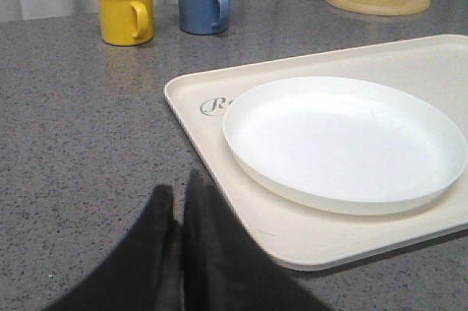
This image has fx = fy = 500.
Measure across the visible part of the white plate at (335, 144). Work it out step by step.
True size: about 17.7 cm
Opposite edges: (224, 123), (464, 167)
Size in pixels = sqrt((464 - 224)^2 + (167 - 123)^2) = 244 px
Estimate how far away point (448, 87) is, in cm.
49.8
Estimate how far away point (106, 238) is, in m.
0.325
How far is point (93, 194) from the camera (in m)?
0.365
